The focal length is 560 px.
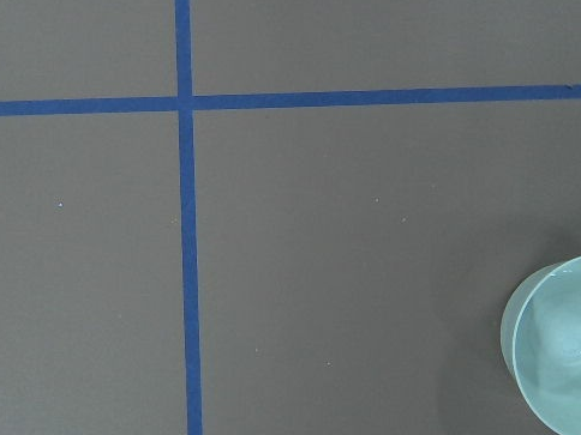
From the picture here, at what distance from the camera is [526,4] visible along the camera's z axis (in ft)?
1.282

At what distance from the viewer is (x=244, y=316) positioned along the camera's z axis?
1.268 ft

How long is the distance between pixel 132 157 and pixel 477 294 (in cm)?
25.7

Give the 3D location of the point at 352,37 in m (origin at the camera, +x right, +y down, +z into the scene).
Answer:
(0.043, -0.125, 0.385)

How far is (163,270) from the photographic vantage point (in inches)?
15.05

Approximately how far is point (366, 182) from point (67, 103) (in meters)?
0.213

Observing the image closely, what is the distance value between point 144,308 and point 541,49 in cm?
33.1

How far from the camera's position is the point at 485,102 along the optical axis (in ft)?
1.284

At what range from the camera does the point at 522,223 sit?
39.6cm

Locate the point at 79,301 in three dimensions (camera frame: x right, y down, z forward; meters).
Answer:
(-0.144, 0.058, 0.380)

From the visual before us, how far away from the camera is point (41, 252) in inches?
14.86

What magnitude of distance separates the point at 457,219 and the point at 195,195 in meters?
0.184

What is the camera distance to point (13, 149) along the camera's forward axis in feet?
1.228

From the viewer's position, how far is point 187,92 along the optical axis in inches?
14.95

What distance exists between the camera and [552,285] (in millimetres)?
392

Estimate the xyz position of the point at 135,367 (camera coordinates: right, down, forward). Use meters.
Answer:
(-0.107, 0.103, 0.383)

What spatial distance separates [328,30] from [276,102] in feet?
0.202

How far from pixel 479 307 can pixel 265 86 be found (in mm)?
214
